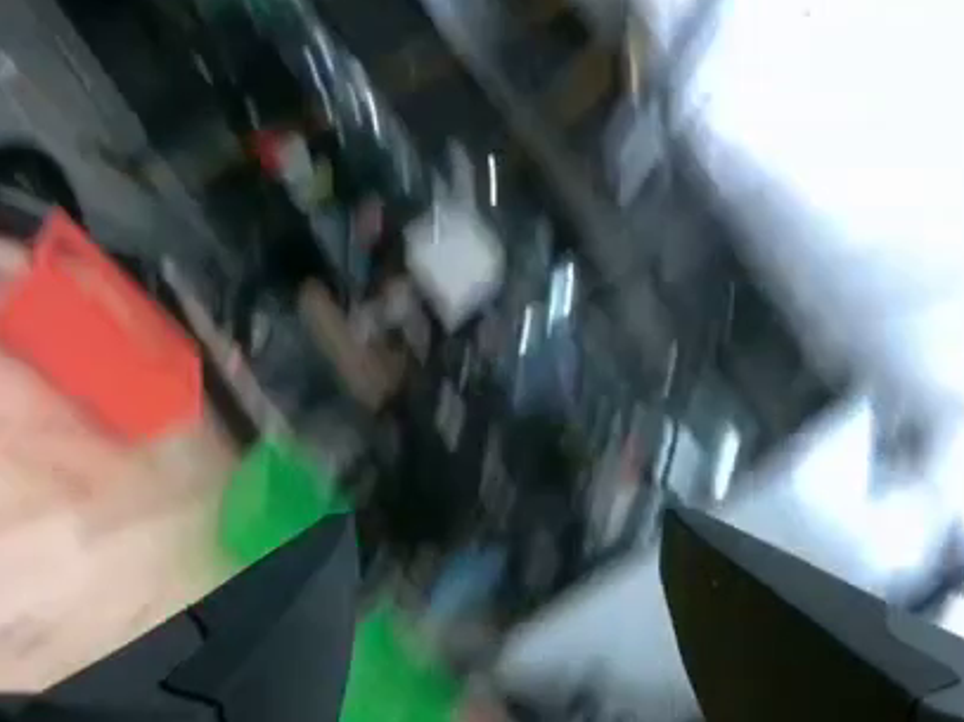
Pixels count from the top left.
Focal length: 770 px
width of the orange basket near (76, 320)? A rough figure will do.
14 centimetres

